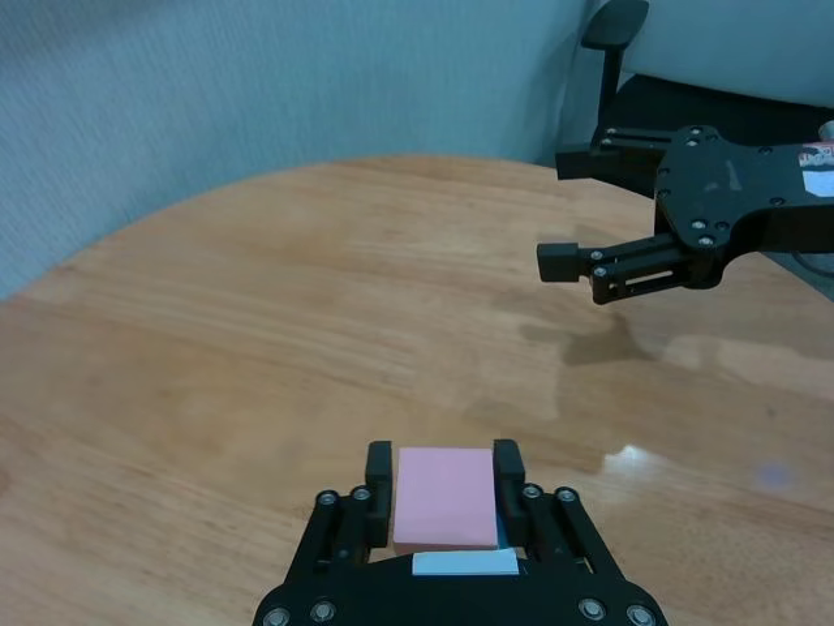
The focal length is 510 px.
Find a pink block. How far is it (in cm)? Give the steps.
Position in the image: (445, 507)
Edge pixels: (395, 500), (494, 500)
Apparent size = 494 − 395 = 99 px
True size ≈ 2.7 cm
Distance = focal length × true size ÷ apparent size = 510 × 2.7 ÷ 99 = 13.9 cm
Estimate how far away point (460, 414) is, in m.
0.272
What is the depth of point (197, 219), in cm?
38.7
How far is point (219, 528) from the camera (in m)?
0.239
